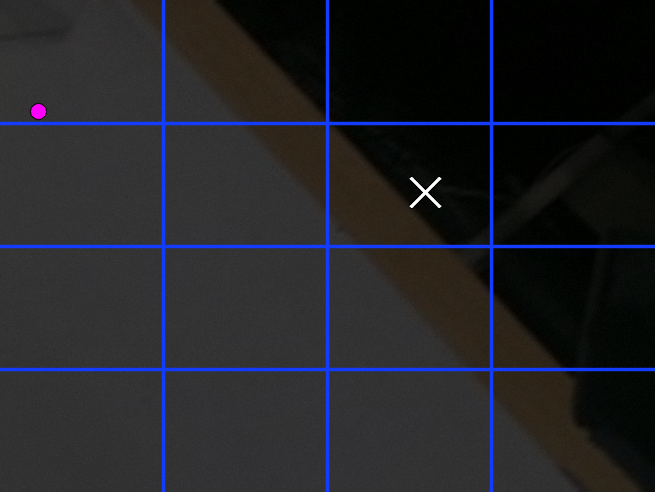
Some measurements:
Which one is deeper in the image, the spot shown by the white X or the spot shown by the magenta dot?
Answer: the spot shown by the white X
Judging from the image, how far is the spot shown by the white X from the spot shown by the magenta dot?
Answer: 154cm
